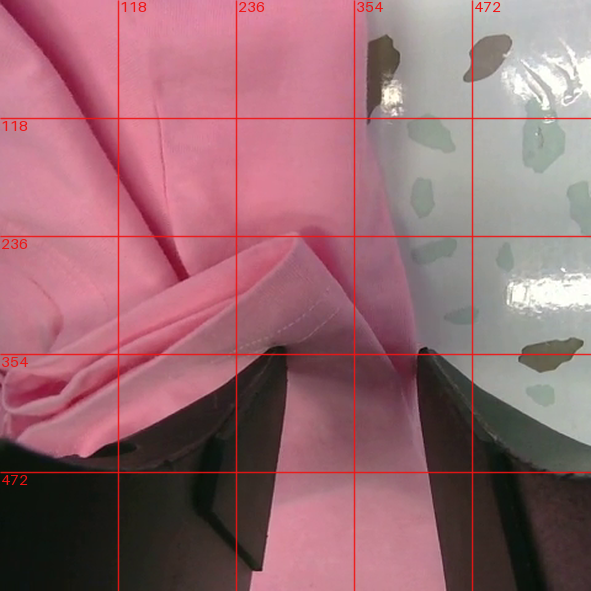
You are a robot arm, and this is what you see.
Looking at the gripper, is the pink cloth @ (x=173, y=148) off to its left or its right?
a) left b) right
a) left
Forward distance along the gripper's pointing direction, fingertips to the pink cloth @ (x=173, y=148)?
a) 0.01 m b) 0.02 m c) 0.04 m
c) 0.04 m
